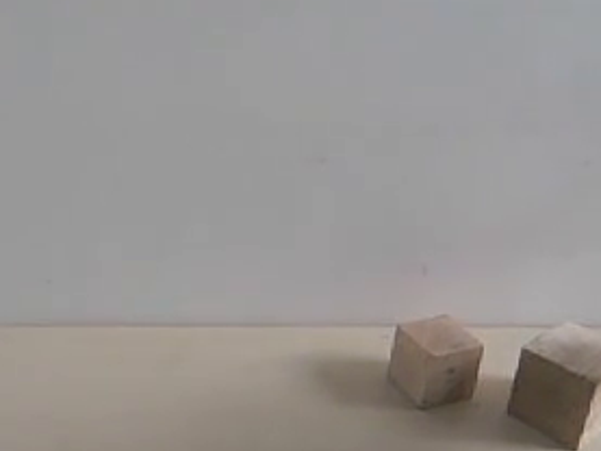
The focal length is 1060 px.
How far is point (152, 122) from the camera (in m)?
0.649
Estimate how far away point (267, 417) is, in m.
0.648
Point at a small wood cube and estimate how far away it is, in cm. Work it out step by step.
Pixel: (573, 376)
Endpoints: (542, 430), (597, 336)
Span in the image = sqrt((597 - 542)^2 + (430 - 336)^2) = 109 px
Physical span ≈ 6.6 cm
Distance from the camera = focal length * physical span / span in the image = 1060 * 6.6 / 109 = 64.2 cm
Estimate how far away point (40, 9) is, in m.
0.605
